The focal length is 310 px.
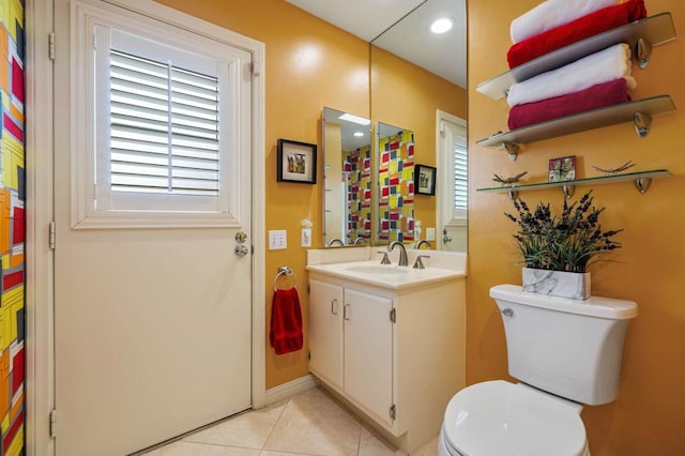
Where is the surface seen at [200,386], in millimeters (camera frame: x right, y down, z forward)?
(-769, 862, 1654)

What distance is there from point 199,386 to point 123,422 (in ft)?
1.12

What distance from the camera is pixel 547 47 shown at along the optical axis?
122 cm

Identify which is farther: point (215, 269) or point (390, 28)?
point (390, 28)

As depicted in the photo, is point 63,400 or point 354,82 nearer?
point 63,400

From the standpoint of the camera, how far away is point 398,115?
2.26m

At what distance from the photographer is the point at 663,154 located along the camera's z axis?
43.7 inches

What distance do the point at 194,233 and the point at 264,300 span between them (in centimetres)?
57

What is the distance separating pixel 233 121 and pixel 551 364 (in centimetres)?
191

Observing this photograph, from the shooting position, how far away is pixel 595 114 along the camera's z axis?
1.13 metres

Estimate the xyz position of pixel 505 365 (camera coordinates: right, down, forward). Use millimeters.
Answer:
(827, 697, 1546)

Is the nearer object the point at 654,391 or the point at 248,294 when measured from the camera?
the point at 654,391

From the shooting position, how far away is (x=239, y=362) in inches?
69.8

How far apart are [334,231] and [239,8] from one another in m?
1.46

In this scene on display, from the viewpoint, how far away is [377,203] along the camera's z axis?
235cm

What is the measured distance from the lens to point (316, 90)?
81.4 inches

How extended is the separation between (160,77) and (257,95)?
50 centimetres

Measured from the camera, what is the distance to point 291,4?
1962 mm

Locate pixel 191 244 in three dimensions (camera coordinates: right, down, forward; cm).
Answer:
(-80, 9, 162)

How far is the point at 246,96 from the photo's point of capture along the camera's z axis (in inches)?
70.1

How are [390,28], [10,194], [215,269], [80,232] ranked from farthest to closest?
[390,28], [215,269], [80,232], [10,194]

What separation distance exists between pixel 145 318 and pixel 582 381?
189cm

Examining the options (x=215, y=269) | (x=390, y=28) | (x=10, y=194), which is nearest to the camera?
(x=10, y=194)
